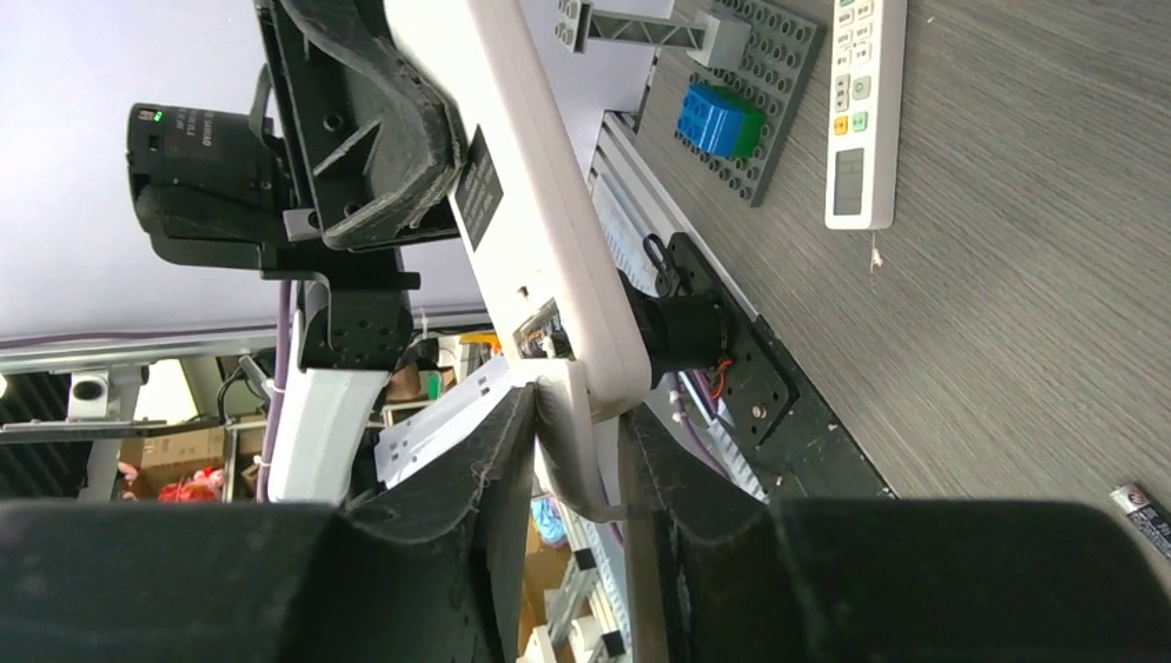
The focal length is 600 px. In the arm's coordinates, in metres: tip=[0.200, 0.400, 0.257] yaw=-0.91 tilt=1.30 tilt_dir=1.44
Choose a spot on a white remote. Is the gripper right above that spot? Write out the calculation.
White remote: at (847, 213)
Where the gripper would land: (1138, 350)
Offset right in the picture ≈ -0.136 m
Offset up in the picture ≈ 0.063 m
Picture right, in the arm's axes = (cos(yaw), sin(yaw)) = (cos(-0.91), sin(-0.91)) = (0.614, -0.790)
Picture up, in the arm's axes = (-sin(yaw), cos(yaw)) = (0.790, 0.614)
Move = offset right × picture right + offset up × picture up = -0.136 × (0.614, -0.790) + 0.063 × (0.790, 0.614) = (-0.034, 0.146) m
Goal = tip + move = (0.200, 0.400) + (-0.034, 0.146) = (0.166, 0.546) m
Length of the move = √((-0.034)² + 0.146²) = 0.150 m
Lined up (within 0.02 m)? 0.150 ≥ 0.02, so no
